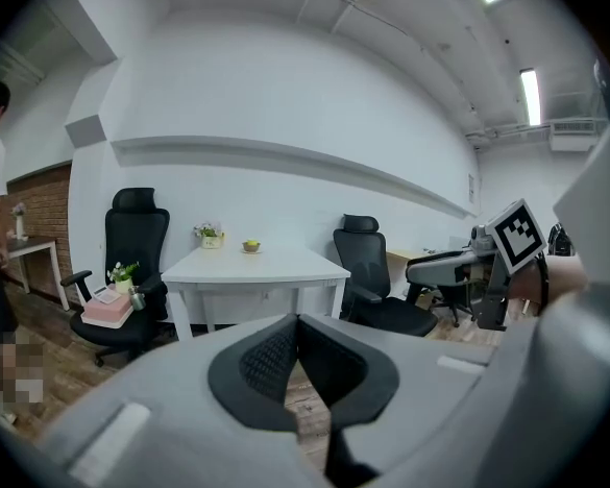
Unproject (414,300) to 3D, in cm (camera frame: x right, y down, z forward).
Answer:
(83.9, 43.7, 104.6)

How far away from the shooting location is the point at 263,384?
66mm

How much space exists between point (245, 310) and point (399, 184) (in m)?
2.019

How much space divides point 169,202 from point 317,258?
1091mm

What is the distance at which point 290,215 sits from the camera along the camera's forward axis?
1.204 meters

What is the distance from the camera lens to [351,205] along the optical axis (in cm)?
139.8

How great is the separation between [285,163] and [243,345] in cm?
125.0

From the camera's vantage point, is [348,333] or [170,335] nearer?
[348,333]

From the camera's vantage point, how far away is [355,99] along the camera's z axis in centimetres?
107.6

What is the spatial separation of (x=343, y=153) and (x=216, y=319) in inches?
66.24

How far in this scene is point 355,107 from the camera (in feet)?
3.572

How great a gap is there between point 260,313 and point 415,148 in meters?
2.366

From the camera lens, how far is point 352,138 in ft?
3.673

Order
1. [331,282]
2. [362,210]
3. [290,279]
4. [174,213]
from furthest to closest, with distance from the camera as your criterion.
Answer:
[362,210]
[174,213]
[331,282]
[290,279]

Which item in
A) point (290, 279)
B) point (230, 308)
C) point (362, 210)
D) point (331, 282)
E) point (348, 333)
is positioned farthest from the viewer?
point (362, 210)

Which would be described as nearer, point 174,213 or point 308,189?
point 174,213

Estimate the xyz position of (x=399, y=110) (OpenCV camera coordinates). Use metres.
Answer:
(1.088, -1.490, 1.289)

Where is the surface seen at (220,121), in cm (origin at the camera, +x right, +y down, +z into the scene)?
(-52.9, -78.1, 76.2)

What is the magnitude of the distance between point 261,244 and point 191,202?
0.594 metres

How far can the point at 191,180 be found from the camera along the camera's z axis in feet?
2.930

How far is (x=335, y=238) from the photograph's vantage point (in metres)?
1.207

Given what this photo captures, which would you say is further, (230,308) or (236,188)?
(230,308)

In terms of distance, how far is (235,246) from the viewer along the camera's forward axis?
1.051 meters
